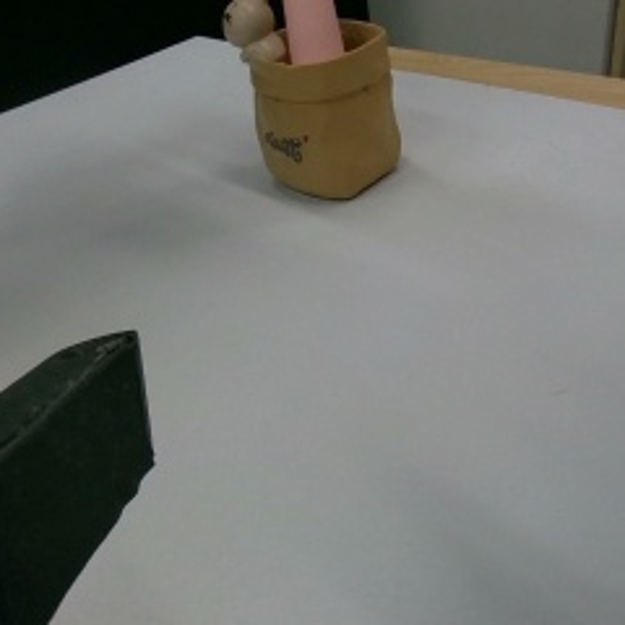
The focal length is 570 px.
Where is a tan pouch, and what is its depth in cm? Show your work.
Location: (324, 110)
Endpoints: (255, 121), (392, 103)
Span in pixels = sqrt((392 - 255)**2 + (121 - 103)**2) = 138 px
Actual span ~ 7.5 cm
Distance from the camera = focal length * actual span / span in pixels = 570 * 7.5 / 138 = 31.0 cm
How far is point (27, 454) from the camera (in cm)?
6.3
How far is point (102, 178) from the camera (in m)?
0.39
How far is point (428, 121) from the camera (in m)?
0.39
